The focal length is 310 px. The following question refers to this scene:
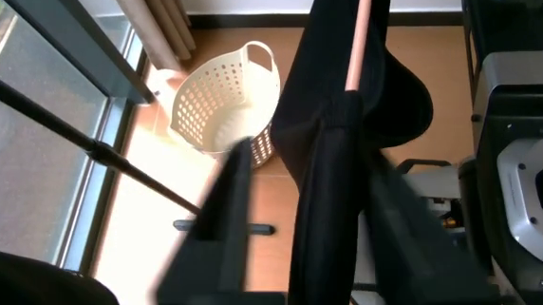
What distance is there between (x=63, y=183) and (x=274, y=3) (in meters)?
1.18

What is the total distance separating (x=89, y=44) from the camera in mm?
1139

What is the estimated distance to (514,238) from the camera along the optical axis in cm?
32.4

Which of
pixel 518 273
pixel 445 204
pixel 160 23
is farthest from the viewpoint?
pixel 160 23

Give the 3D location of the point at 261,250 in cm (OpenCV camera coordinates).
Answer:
(-3.7, 37.7, 118.3)

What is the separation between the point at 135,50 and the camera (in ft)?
5.17

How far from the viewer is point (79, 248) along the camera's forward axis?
1.22 m

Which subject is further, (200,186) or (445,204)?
(200,186)

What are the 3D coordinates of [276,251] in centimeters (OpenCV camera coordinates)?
(2.1, 37.9, 117.4)

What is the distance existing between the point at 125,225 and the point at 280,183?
0.67 m

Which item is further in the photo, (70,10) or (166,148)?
(166,148)

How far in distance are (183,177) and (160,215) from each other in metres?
0.18

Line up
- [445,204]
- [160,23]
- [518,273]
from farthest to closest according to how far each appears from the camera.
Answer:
1. [160,23]
2. [445,204]
3. [518,273]

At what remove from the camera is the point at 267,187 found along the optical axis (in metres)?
1.28

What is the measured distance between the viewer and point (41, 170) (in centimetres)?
112.0

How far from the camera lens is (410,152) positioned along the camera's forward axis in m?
1.24

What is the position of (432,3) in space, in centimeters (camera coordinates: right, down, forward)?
(73.1, -67.7, 137.6)

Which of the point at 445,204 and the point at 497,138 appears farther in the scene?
the point at 445,204

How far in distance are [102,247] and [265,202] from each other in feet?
2.30

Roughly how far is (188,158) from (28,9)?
73.3cm

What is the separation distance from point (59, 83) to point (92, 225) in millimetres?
568

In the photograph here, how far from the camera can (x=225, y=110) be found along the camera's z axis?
4.458ft

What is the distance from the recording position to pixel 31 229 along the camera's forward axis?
1091mm
